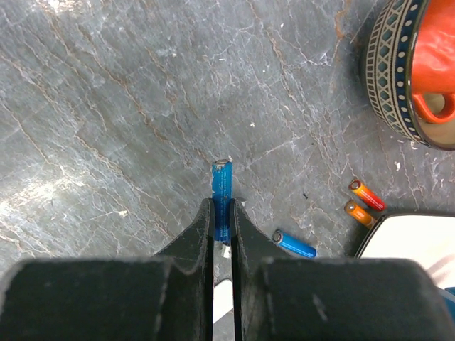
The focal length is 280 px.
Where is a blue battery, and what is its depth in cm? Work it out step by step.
Location: (222, 167)
Endpoints: (222, 160), (222, 241)
Span in pixels = 241 - 160 = 81 px
Real span ≈ 4.3 cm
Distance = focal length × real span / span in pixels = 280 × 4.3 / 81 = 14.9 cm
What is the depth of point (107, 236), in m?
0.16
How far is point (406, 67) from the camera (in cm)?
14.0
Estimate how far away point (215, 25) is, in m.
0.15
